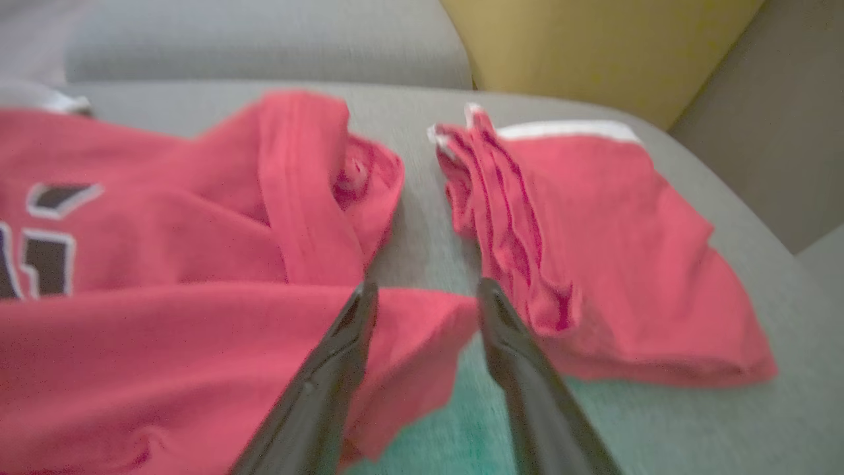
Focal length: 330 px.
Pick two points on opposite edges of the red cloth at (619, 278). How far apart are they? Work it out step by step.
Real span: about 16.8 cm
Endpoints: (503, 131), (703, 385)
Span in pixels = sqrt((703 - 503)^2 + (385 - 131)^2) = 323 px
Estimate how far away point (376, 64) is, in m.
0.432
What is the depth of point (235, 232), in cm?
12.3
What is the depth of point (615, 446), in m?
0.131
